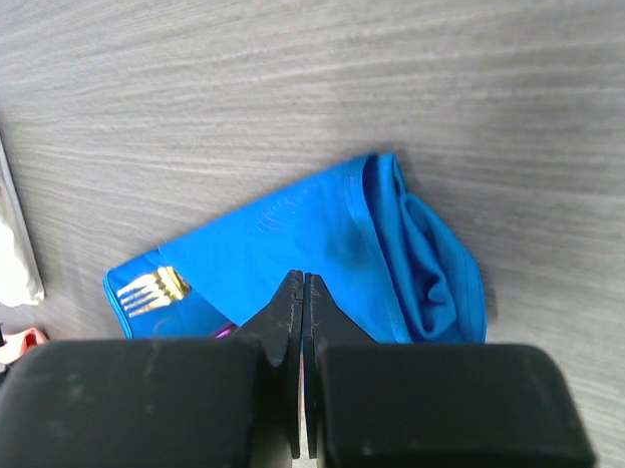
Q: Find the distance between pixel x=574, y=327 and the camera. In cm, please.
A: 13.9 centimetres
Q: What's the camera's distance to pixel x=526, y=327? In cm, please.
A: 14.9 centimetres
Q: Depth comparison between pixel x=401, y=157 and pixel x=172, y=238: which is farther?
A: Pixel x=172, y=238
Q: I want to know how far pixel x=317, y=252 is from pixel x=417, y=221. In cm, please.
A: 4.5 centimetres
